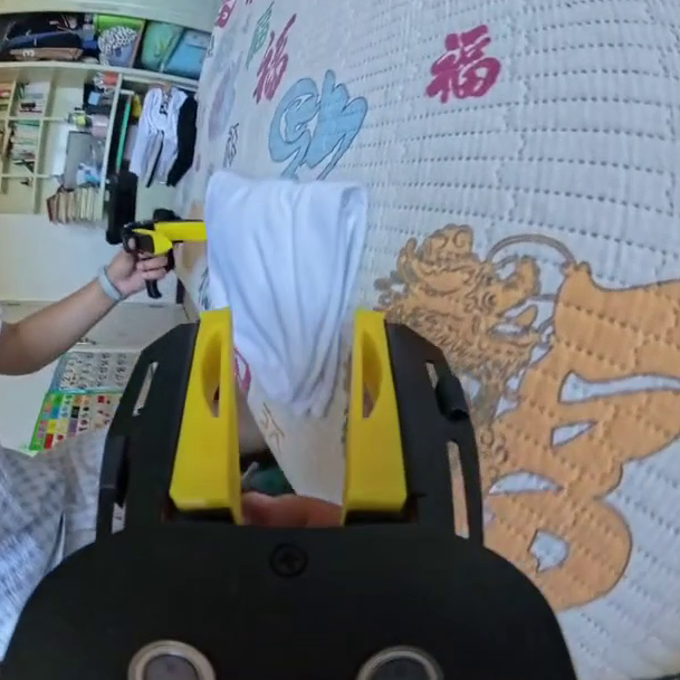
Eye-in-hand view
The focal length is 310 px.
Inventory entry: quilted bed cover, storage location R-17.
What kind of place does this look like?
A bedroom
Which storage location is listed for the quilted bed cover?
The quilted bed cover is listed at storage location R-17.
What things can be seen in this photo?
There is a folded white cloth, black and yellow grippers, a person's arm, a patterned quilted cover, shelves and hanging clothes.
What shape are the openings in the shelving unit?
Rectangular
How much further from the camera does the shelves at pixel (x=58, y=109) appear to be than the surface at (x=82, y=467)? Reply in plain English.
97.8 centimeters behind.
